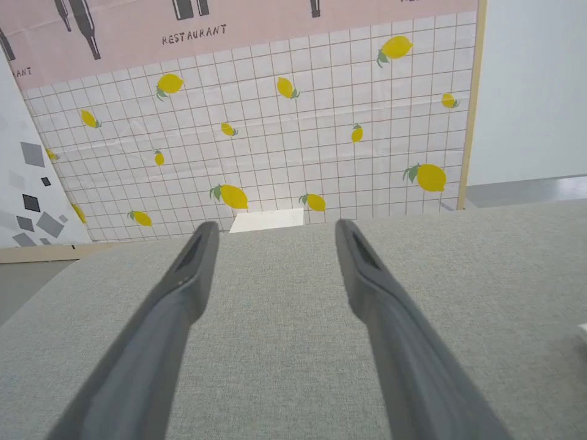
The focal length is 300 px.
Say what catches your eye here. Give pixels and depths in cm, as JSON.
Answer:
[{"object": "lemon-patterned tiled panel", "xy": [266, 134], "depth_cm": 86.7}]

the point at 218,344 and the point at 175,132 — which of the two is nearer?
the point at 218,344

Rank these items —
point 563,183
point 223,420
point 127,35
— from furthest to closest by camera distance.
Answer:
point 563,183
point 127,35
point 223,420

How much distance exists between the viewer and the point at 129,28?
72.9cm

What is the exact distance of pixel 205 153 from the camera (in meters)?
0.90

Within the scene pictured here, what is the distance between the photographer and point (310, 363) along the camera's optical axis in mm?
234

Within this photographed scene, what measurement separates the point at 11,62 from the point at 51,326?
0.92m

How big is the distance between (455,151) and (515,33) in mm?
405

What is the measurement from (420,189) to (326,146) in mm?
314

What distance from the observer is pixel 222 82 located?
31.38 inches

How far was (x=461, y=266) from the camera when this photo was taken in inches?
12.33

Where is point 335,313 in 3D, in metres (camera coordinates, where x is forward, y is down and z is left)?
(0.275, 0.083, -0.036)

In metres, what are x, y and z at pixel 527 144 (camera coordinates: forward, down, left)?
(1.055, -0.254, -0.781)

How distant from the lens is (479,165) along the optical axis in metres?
1.09

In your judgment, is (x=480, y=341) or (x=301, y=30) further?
(x=301, y=30)

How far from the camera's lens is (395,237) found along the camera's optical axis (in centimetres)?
37.8

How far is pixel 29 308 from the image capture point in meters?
0.35

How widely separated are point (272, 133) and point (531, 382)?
78.2 cm
